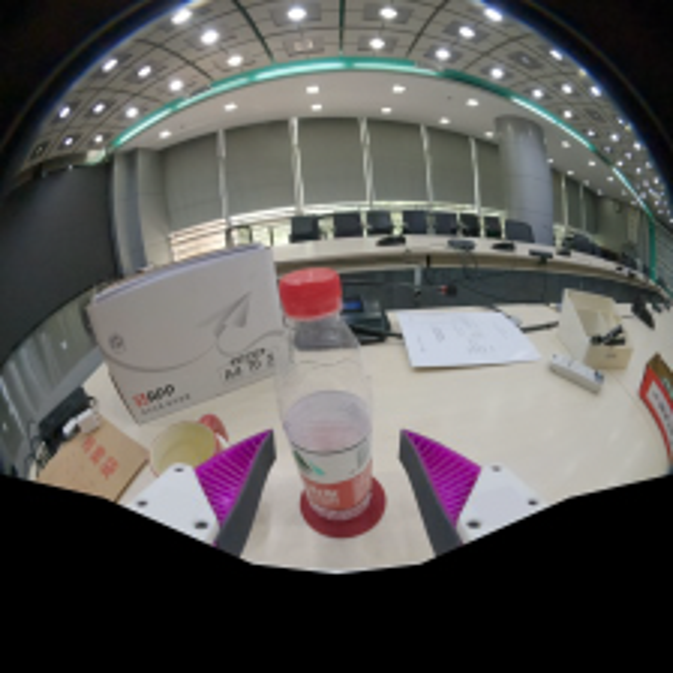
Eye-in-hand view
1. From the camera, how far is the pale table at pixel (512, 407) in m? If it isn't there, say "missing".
Maybe 0.32 m.
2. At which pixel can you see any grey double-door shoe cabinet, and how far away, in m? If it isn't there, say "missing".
missing
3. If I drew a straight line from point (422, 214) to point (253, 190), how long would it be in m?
My estimate is 3.28 m.
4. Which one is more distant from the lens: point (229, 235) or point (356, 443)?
Point (229, 235).
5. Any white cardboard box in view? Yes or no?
yes
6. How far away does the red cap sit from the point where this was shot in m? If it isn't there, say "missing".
Roughly 0.12 m.
